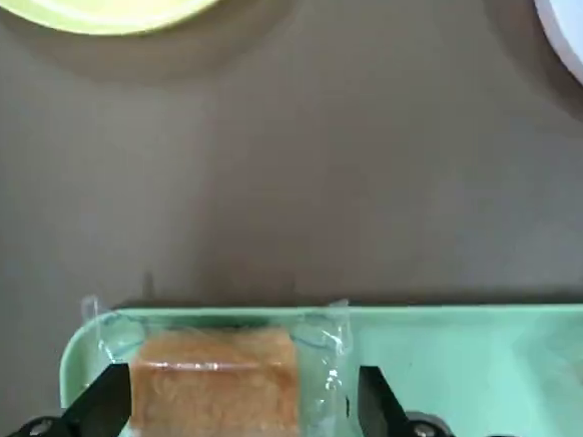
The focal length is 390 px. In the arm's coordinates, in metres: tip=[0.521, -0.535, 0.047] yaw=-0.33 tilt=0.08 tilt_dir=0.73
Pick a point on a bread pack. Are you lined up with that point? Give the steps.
Bread pack: pixel (213, 386)
Spot straight below the gripper: (246, 369)
Error right in the picture ≈ -0.014 m
Error up in the picture ≈ -0.007 m
Picture right, in the arm's axes = (cos(yaw), sin(yaw)) = (cos(-0.33), sin(-0.33)) = (0.946, -0.324)
Picture up, in the arm's axes = (-sin(yaw), cos(yaw)) = (0.324, 0.946)
Move = error right × picture right + error up × picture up = -0.014 × (0.946, -0.324) + (-0.007) × (0.324, 0.946) = (-0.016, -0.002) m
New position = tip + move = (0.521, -0.535) + (-0.016, -0.002) = (0.505, -0.537) m
Distance to move = √((-0.016)² + (-0.002)²) = 0.016 m
Lined up (within 0.02 m)? 0.016 < 0.02, so yes
